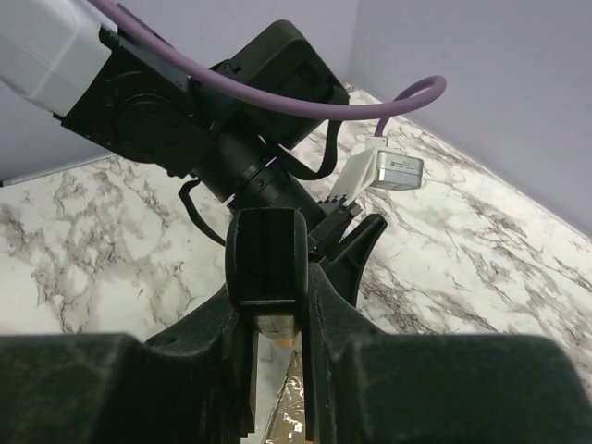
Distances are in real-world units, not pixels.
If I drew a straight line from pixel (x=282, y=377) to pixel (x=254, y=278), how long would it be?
0.285 metres.

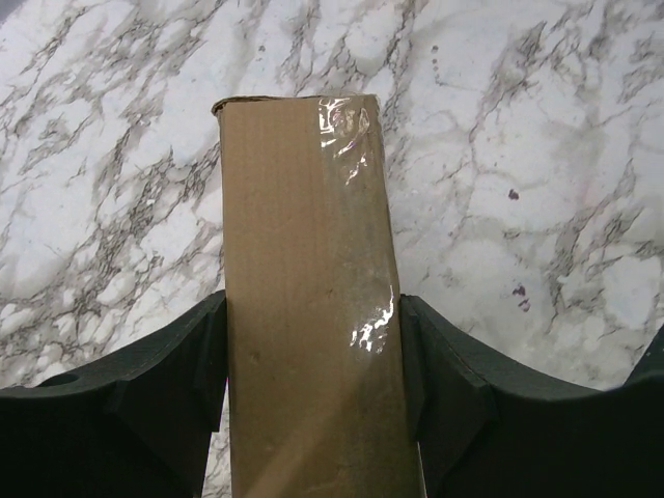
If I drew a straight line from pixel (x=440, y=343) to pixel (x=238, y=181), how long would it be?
0.090 metres.

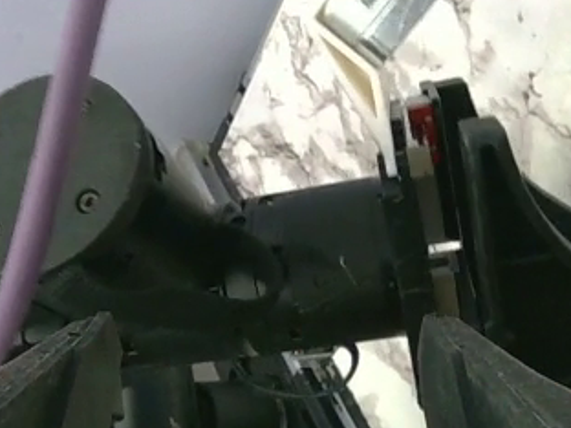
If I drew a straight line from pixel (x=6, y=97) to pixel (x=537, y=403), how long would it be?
0.156 metres.

